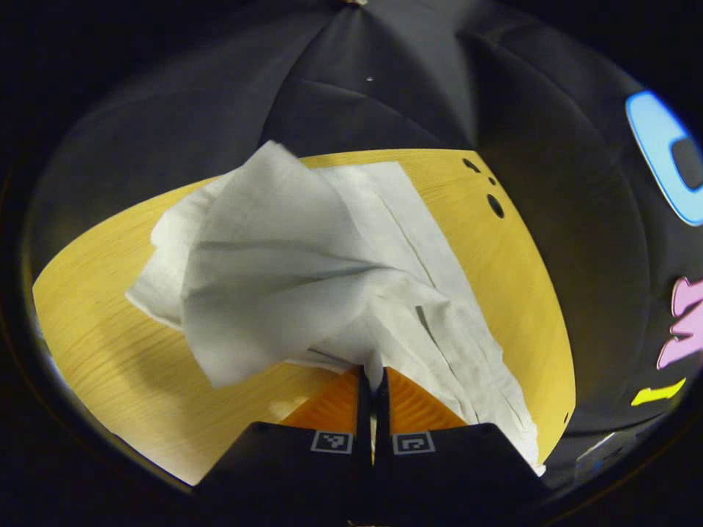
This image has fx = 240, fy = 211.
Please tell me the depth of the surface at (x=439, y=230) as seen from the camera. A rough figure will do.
Roughly 22 centimetres
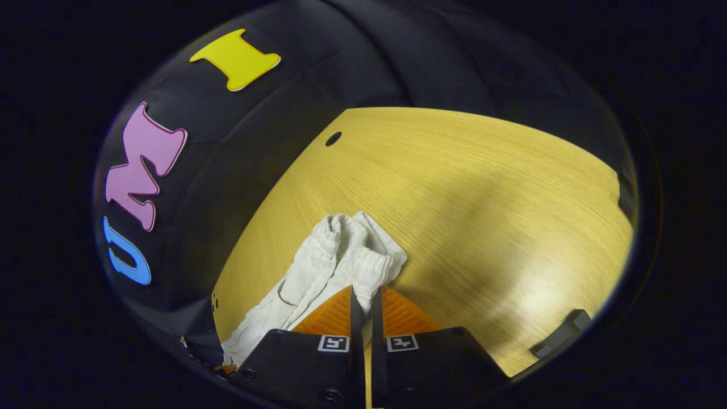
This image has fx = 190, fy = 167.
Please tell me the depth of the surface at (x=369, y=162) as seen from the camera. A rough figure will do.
Roughly 27 centimetres
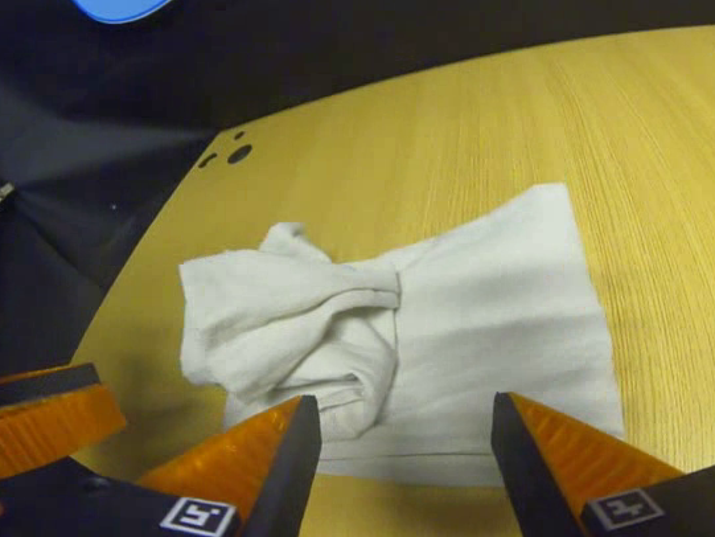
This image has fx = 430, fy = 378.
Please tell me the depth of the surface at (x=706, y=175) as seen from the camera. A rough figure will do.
Roughly 28 centimetres
